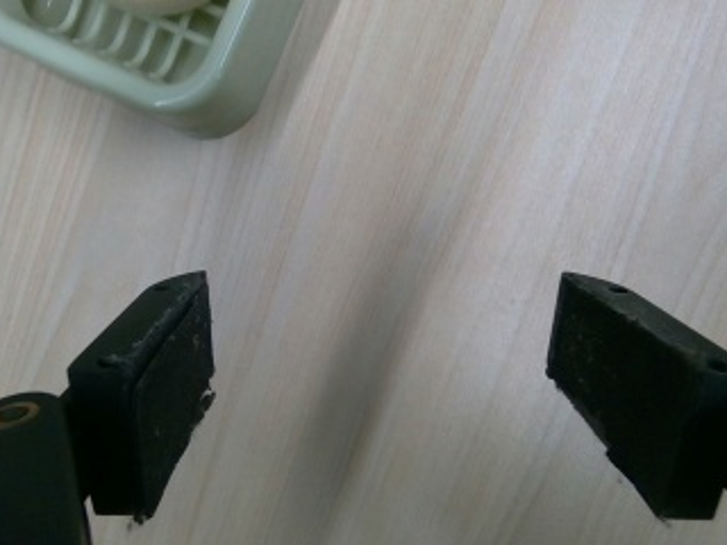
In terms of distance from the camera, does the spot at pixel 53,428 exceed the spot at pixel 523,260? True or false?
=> False.
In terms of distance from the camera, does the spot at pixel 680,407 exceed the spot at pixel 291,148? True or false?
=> False.
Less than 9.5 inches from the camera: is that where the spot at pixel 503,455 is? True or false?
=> True.
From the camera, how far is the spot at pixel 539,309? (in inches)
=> 6.6
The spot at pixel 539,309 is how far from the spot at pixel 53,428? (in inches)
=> 5.7
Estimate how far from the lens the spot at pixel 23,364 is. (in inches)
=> 7.0
